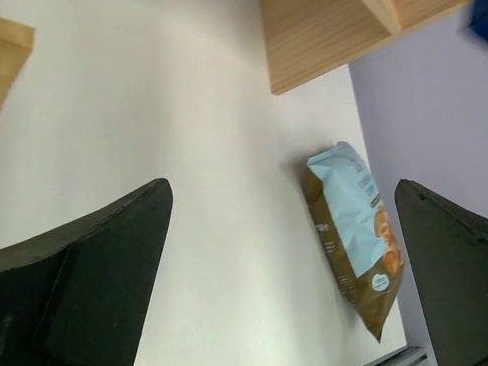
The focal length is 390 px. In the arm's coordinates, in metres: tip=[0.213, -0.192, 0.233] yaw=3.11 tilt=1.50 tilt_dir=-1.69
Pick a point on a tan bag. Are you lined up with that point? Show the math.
Tan bag: at (2, 43)
Going straight down, the gripper lands at: (21, 280)
Error right in the picture ≈ -0.082 m
Error up in the picture ≈ 0.125 m
Picture right, in the arm's axes = (cos(yaw), sin(yaw)) = (cos(3.11), sin(3.11)) = (-1.000, 0.032)
Picture up, in the arm's axes = (-sin(yaw), cos(yaw)) = (-0.032, -1.000)
Move = error right × picture right + error up × picture up = -0.082 × (-1.000, 0.032) + 0.125 × (-0.032, -1.000) = (0.078, -0.128) m
Target = tip + move = (0.213, -0.192) + (0.078, -0.128) = (0.291, -0.320) m
Length of the move = √(0.078² + (-0.128)²) = 0.150 m
Lined up (within 0.02 m)? 0.150 ≥ 0.02, so no
